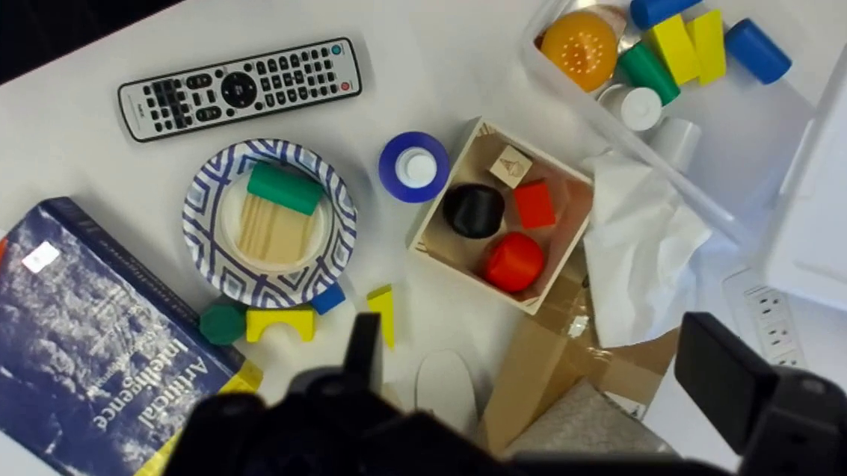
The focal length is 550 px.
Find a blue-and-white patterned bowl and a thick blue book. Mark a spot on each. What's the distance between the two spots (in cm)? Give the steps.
Blue-and-white patterned bowl: pixel (262, 288), depth: about 51.2 cm
Thick blue book: pixel (83, 365), depth: about 48.3 cm
Offset across the image: about 16.4 cm
Depth offset = 51.2 - 48.3 = 2.9 cm
Total distance = sqrt(offset across the image^2 + depth offset^2) = sqrt(16.4^2 + 2.9^2) = 16.7 cm
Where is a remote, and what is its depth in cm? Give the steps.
Position in the image: (202, 98)
Edge pixels: (122, 115), (357, 64)
Size in pixels = sqrt((357 - 122)^2 + (115 - 64)^2) = 240 px
True size: about 20.8 cm
Depth = focal length * true size / size in pixels = 550 * 20.8 / 240 = 47.7 cm
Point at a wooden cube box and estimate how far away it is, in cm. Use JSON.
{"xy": [459, 252], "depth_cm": 55.5}
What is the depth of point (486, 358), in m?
0.581
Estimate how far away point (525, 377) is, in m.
0.559
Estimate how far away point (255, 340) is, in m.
0.522
